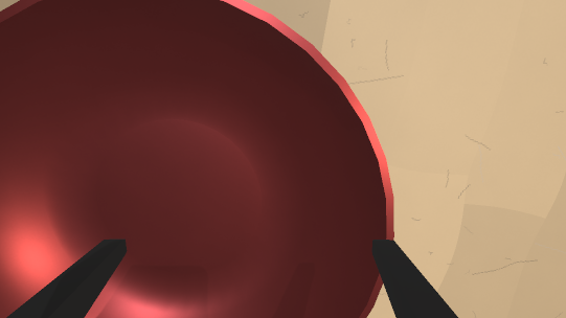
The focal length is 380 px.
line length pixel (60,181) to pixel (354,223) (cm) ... 13.8
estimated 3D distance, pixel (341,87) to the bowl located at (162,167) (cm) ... 9.4
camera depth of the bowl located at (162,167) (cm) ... 17.8
